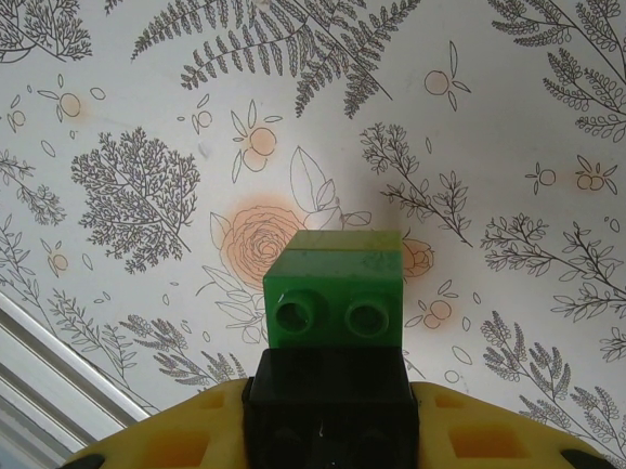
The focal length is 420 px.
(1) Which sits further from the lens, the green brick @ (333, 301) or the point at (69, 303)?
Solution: the point at (69, 303)
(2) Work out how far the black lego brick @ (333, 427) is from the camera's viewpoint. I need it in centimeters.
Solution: 7.5 centimeters
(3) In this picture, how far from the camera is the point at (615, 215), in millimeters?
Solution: 148 millimeters
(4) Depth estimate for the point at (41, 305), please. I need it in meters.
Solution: 0.208 meters
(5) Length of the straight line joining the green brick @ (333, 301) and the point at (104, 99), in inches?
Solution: 5.3 inches
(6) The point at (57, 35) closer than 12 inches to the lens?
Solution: yes
